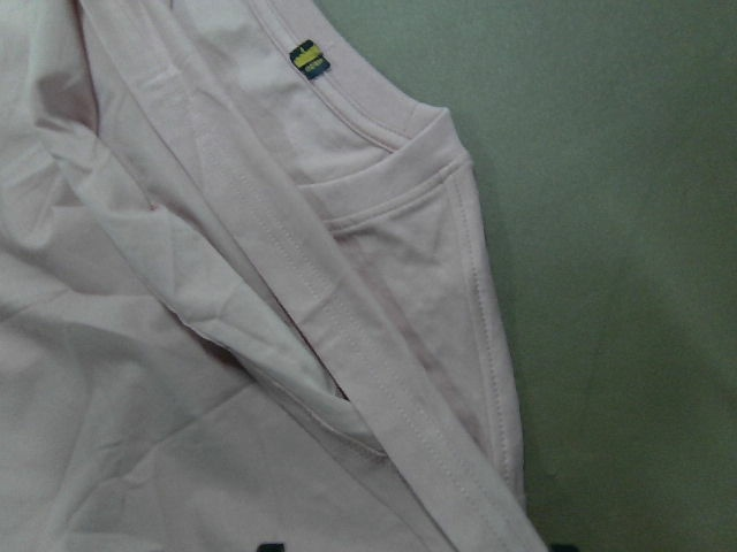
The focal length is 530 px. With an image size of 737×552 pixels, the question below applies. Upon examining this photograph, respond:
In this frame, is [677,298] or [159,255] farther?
[159,255]

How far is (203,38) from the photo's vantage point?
0.790 feet

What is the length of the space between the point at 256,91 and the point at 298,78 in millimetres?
20

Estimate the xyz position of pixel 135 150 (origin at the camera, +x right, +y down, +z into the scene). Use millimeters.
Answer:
(-107, -57, 243)

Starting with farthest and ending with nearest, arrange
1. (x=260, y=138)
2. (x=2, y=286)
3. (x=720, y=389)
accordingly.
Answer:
1. (x=2, y=286)
2. (x=260, y=138)
3. (x=720, y=389)

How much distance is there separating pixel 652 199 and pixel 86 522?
0.265 meters

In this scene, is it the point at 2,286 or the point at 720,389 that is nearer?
the point at 720,389

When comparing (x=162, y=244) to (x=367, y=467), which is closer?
(x=367, y=467)

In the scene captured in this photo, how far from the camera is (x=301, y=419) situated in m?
0.213

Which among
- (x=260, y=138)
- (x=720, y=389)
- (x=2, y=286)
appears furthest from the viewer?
(x=2, y=286)

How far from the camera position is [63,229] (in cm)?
24.8

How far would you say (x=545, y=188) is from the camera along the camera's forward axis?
201mm

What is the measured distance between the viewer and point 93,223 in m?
0.245

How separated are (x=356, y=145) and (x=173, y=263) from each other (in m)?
0.094

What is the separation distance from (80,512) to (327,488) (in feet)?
0.374

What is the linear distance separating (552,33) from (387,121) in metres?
0.071

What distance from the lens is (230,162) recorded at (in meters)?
0.230

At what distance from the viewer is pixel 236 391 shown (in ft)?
0.723

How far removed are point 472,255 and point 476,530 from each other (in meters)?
0.101

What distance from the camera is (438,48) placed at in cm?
21.6

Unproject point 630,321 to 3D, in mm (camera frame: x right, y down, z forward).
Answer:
(93, 17, 190)

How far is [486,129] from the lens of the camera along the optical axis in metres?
0.209

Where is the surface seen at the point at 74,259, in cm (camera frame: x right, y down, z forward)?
(-13.6, -0.7, 24.5)
